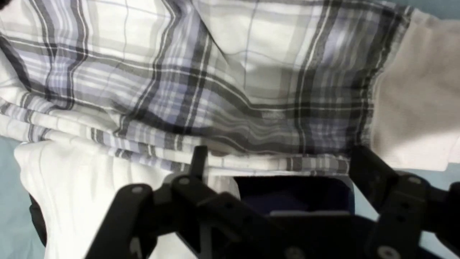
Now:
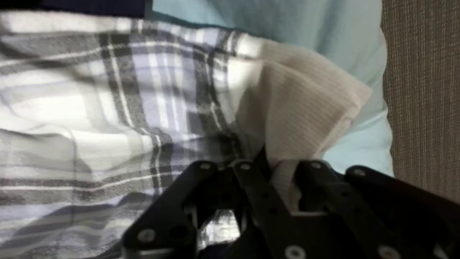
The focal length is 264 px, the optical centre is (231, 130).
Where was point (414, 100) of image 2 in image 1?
out of view
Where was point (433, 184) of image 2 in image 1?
out of view
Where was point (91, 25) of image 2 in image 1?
out of view
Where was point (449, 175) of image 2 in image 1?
out of view
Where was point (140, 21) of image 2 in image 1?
out of view
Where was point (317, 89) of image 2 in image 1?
out of view
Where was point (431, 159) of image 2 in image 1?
out of view
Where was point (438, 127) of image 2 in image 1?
out of view
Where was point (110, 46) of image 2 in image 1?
out of view
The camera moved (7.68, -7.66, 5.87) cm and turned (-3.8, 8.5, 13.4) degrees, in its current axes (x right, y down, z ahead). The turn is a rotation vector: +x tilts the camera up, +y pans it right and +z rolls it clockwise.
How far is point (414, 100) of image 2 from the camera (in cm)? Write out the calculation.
Match in image 1: out of view, so can't triangulate
Estimated depth: about 102.0 cm
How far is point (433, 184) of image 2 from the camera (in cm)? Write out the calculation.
Match in image 1: out of view, so can't triangulate
Estimated depth: about 116.1 cm
